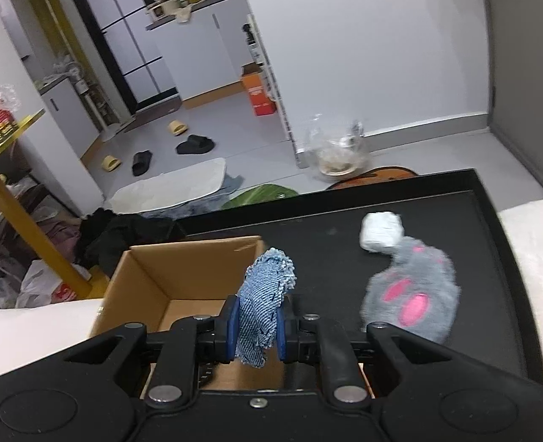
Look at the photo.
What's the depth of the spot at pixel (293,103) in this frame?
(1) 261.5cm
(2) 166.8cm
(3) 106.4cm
3
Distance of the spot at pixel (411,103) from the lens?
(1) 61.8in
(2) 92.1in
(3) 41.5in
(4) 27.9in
3
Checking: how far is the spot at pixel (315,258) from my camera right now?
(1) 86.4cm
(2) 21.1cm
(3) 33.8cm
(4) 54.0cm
3
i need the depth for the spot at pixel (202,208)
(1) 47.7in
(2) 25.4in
1
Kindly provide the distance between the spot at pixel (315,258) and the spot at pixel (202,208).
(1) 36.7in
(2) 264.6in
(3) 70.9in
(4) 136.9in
1
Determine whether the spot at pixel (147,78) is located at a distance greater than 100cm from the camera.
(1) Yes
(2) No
1
